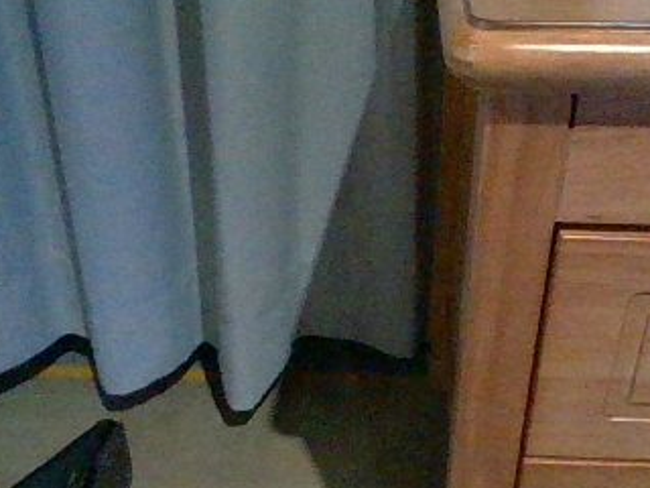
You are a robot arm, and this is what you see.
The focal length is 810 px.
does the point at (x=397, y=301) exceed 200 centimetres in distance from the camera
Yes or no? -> no
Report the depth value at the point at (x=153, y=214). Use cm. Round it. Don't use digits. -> seventy-six centimetres
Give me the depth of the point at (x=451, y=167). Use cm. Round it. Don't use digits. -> seventy-one centimetres
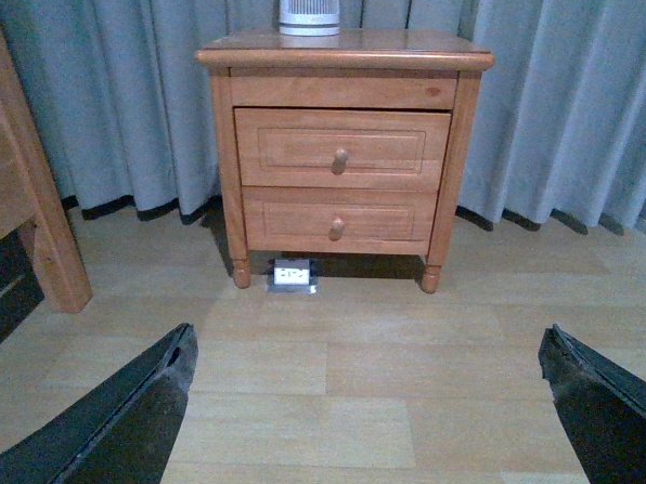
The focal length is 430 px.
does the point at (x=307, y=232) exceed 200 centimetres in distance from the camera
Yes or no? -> no
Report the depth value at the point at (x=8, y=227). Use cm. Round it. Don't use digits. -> sixty-nine centimetres
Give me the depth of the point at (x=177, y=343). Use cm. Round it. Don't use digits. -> nine centimetres
